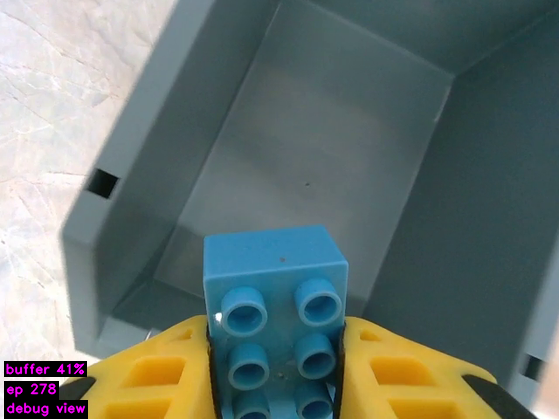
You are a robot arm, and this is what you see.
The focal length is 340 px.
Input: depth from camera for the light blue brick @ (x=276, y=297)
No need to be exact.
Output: 8 cm
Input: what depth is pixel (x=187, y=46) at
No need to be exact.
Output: 10 cm
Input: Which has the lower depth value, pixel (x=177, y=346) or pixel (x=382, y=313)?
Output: pixel (x=177, y=346)
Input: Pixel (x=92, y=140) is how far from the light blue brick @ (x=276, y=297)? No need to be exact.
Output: 18 cm
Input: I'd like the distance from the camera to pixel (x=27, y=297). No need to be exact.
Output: 20 cm
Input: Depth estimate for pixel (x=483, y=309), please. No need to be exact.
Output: 13 cm
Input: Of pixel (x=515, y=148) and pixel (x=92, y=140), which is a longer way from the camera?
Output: pixel (x=92, y=140)
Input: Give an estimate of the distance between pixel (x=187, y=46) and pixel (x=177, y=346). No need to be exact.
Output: 8 cm
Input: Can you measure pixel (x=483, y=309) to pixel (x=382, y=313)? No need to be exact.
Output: 7 cm
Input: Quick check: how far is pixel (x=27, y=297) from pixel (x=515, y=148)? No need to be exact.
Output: 26 cm
